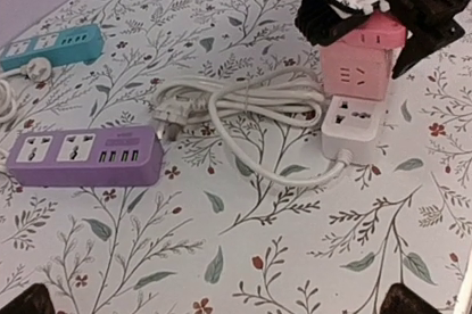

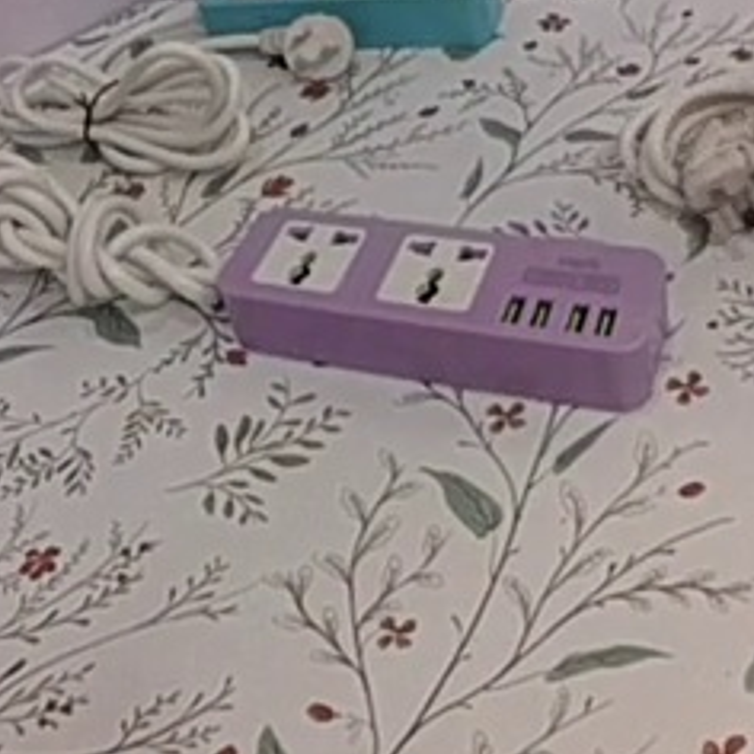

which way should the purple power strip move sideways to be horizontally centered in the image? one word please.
left
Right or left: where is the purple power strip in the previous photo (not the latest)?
left
